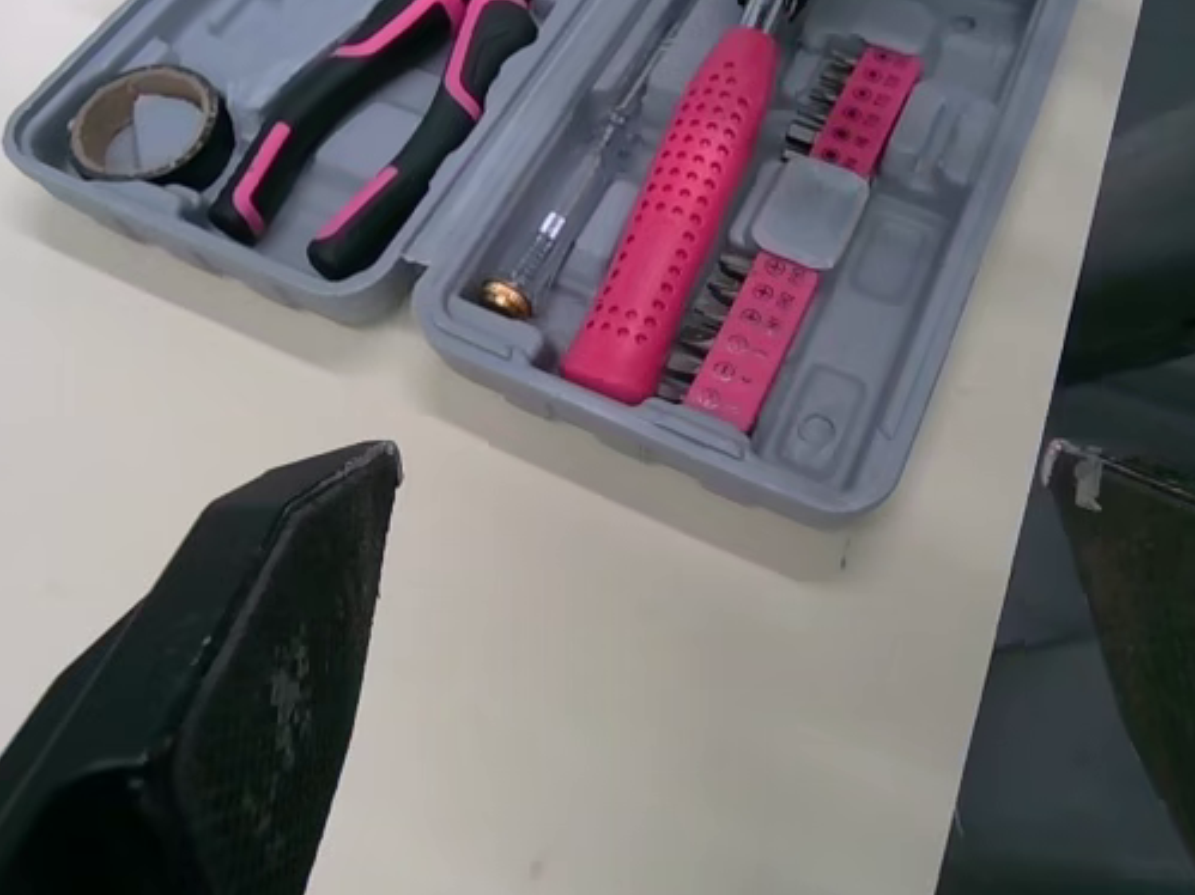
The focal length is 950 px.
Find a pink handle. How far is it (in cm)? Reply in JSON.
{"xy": [619, 355], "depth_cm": 21.3}
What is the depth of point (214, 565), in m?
0.068
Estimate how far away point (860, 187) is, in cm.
23.3
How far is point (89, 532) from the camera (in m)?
0.211
